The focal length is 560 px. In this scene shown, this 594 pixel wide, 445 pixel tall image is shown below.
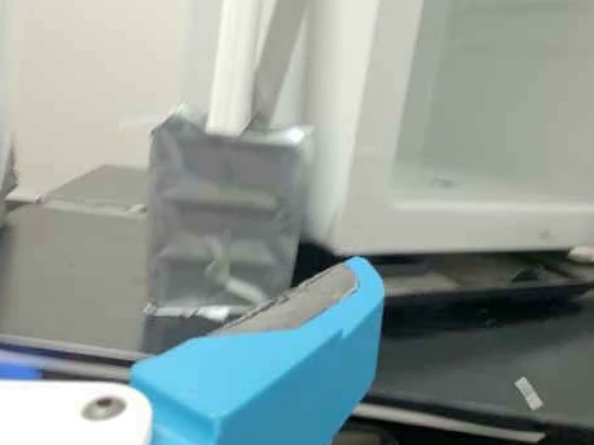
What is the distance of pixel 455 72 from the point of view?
2.368 ft

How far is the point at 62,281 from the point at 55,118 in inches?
36.59

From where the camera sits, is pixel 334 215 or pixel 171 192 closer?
pixel 171 192

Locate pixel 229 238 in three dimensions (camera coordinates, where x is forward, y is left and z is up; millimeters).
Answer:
(348, 42, -10)

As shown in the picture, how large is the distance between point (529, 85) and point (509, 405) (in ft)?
1.423

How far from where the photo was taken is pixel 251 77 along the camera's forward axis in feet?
1.124

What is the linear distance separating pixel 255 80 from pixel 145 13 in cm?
89.3

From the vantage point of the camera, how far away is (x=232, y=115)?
326 millimetres

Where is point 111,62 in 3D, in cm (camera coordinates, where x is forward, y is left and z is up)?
(117.1, 39.3, 33.9)

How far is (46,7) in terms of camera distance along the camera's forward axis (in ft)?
3.751

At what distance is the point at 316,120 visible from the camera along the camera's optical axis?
1.276 feet

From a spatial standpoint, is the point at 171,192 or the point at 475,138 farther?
the point at 475,138

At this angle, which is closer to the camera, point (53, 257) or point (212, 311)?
point (212, 311)

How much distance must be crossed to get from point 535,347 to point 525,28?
411 millimetres

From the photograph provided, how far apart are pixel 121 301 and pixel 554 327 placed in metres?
0.301

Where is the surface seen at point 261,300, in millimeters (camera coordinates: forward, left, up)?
(362, 23, -50)

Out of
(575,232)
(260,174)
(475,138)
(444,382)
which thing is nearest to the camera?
(444,382)

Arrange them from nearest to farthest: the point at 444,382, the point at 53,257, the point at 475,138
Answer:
the point at 444,382 → the point at 53,257 → the point at 475,138

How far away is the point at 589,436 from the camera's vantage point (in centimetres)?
28.6

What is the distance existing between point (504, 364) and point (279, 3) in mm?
298

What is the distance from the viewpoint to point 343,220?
36.6cm

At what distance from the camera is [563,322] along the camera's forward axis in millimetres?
424

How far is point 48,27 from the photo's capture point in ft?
3.780
